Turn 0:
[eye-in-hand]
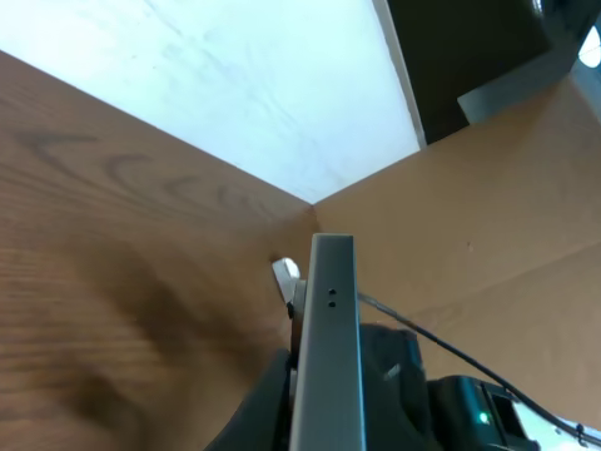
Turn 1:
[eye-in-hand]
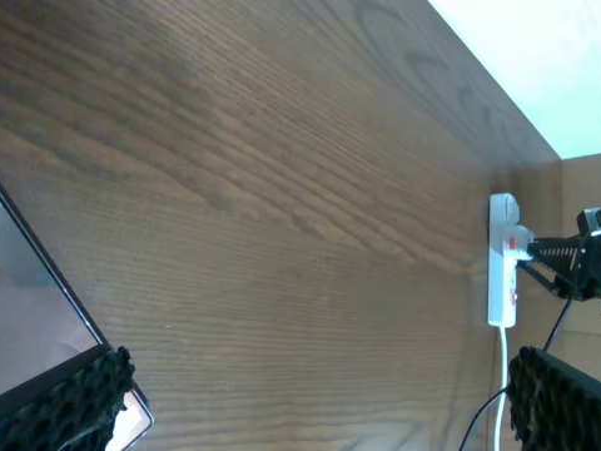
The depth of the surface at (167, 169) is 26.6 centimetres.
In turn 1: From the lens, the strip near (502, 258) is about 59.7 centimetres away.
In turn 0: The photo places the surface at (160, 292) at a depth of 47.6 centimetres.
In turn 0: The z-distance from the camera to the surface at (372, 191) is 117.9 centimetres.
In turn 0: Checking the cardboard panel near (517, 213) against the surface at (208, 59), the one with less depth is the surface at (208, 59).
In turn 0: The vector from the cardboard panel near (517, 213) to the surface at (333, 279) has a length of 105.7 centimetres.
